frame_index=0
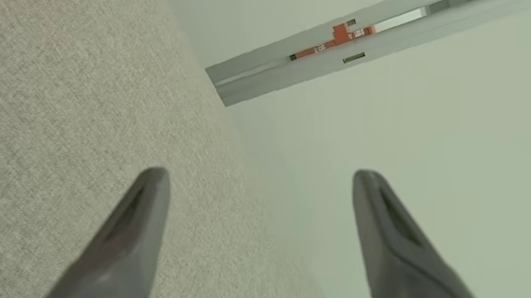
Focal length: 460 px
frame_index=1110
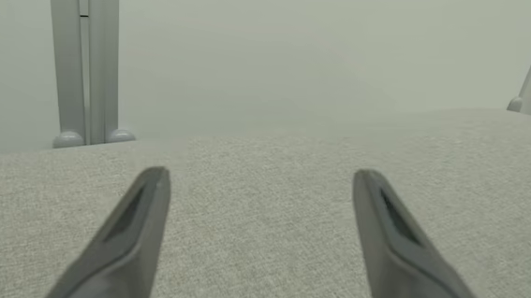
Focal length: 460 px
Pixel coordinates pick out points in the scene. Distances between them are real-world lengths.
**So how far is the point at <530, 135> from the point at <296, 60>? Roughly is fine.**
Around 36 cm, point to point.

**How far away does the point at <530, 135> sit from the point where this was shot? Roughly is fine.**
Its depth is about 50 cm.

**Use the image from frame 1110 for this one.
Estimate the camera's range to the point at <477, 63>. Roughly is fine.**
98 cm or so.

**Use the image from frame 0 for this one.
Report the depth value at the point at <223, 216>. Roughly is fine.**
Depth: 36 cm.

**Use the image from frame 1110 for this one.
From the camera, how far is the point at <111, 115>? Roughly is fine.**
Around 63 cm.

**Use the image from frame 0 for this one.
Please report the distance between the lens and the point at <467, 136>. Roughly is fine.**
It's 80 cm away.

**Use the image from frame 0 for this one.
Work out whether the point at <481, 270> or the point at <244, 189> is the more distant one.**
My answer is the point at <481, 270>.

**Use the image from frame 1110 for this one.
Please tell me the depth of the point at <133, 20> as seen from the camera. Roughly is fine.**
Somewhere near 59 cm.

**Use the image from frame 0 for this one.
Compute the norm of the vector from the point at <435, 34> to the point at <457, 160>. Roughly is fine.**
Around 25 cm, point to point.

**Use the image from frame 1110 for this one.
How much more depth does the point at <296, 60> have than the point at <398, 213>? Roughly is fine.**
Around 65 cm deeper.

